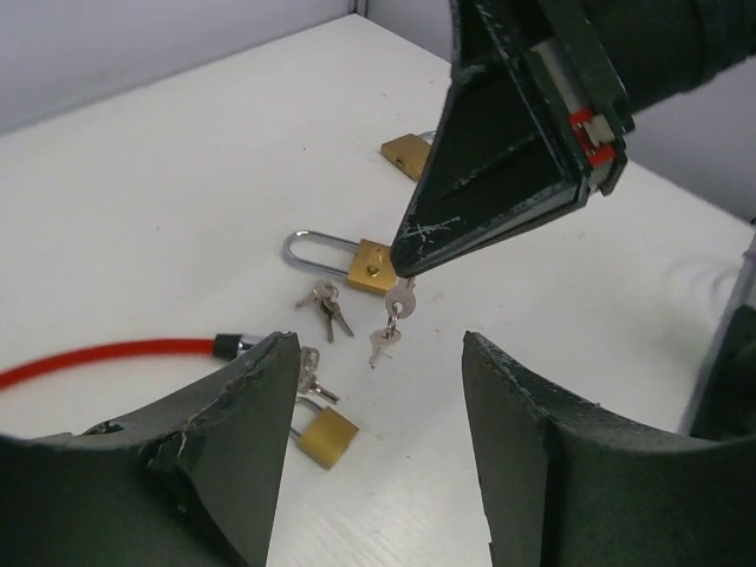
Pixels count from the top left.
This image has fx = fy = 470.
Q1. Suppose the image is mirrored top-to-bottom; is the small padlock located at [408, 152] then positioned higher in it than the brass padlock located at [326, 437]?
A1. No

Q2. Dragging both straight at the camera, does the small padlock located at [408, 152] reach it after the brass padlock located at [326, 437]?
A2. Yes

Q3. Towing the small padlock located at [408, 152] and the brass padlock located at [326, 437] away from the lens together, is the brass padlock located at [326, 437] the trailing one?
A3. Yes

